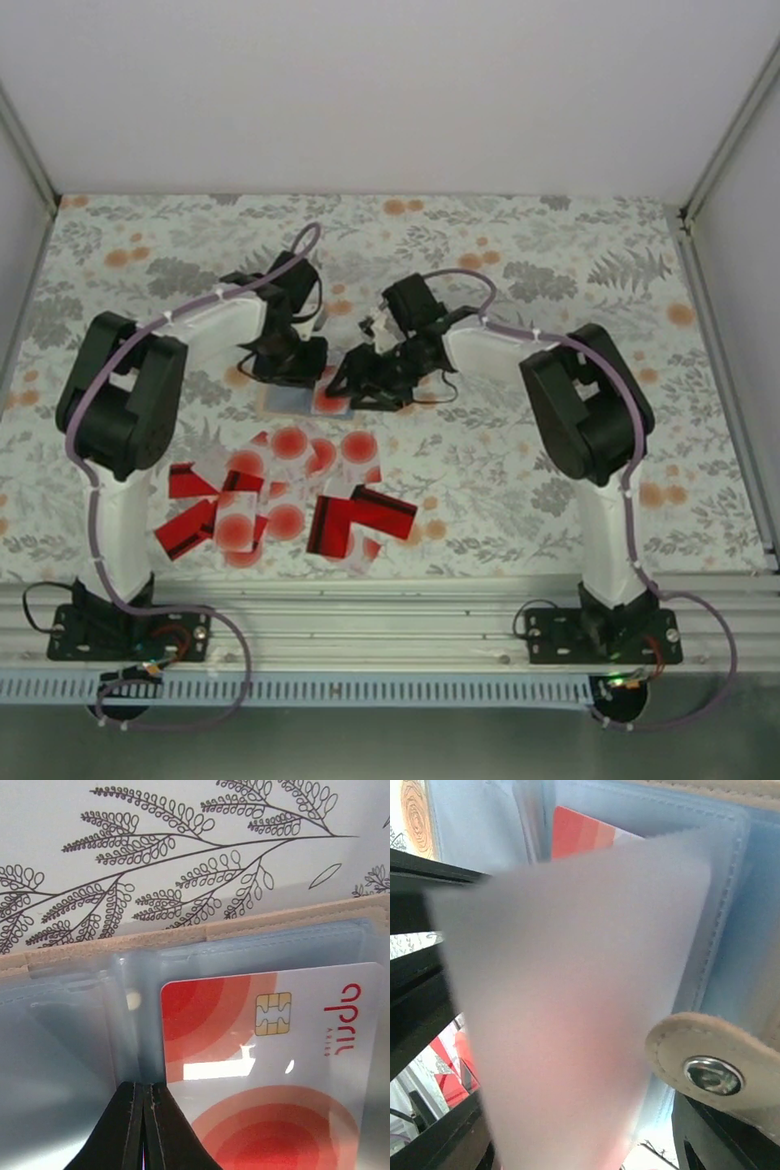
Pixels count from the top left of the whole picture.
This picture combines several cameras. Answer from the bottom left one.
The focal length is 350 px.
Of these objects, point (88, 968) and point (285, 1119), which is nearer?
point (88, 968)

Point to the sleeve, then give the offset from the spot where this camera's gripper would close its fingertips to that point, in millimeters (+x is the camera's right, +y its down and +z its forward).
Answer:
(278, 1061), offset (37, -10, 9)

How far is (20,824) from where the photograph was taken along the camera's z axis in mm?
68

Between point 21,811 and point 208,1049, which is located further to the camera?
point 208,1049

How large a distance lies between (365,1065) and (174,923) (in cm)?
7.4

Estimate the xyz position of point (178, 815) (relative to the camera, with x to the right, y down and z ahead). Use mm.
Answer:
(-4, -37, 81)

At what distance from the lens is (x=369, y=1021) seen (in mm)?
113

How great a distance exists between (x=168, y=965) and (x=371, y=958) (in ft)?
0.206

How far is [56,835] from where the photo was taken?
7.2 cm

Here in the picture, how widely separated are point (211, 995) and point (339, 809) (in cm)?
5.9

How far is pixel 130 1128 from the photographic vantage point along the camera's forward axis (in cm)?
6.9

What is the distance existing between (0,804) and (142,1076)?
0.071m

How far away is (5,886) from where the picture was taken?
71 mm

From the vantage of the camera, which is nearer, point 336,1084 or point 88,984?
point 88,984

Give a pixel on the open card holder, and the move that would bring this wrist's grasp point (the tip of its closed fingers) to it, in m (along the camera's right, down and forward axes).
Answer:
(278, 920), offset (0.036, -0.049, 0.006)

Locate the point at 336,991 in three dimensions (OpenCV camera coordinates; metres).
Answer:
(0.038, 0.004, 0.103)

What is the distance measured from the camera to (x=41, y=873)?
73 millimetres

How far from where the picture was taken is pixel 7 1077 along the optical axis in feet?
0.261

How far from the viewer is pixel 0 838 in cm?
6.8
